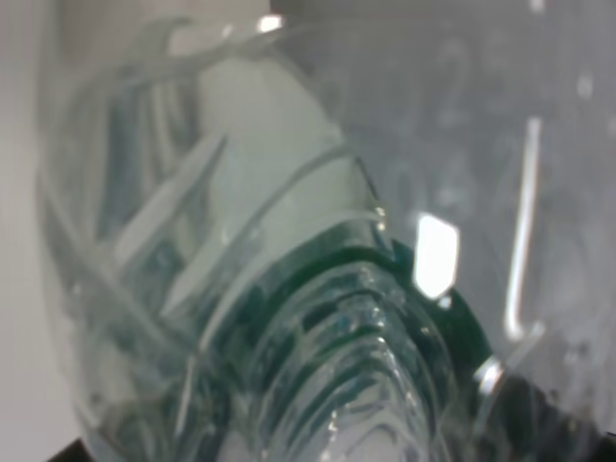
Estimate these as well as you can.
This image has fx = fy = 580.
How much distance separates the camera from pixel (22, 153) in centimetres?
That's 17.8 centimeters.
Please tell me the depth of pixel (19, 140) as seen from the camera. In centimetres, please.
I'd estimate 17.7 centimeters.
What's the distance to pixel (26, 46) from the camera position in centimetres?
I'd say 17.4 centimeters.
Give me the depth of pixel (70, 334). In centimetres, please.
Somewhere near 19.5 centimeters.
